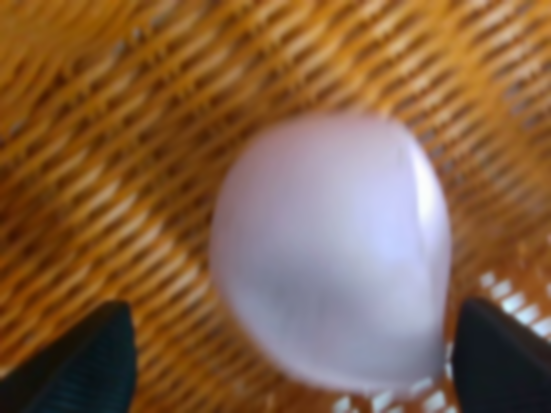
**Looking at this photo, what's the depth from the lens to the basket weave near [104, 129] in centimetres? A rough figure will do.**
14 cm

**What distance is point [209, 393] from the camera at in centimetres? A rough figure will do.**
17 cm

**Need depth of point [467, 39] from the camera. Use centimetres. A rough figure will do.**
14 cm

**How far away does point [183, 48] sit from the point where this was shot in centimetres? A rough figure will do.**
13 cm

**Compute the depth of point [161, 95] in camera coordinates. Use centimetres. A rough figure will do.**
13 cm

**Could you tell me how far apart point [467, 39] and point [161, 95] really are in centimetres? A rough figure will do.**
10 cm

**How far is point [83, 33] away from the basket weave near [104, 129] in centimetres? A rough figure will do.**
3 cm

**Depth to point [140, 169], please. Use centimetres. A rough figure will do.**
14 cm

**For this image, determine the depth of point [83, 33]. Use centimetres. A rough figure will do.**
13 cm

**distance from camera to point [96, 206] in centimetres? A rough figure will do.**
14 cm

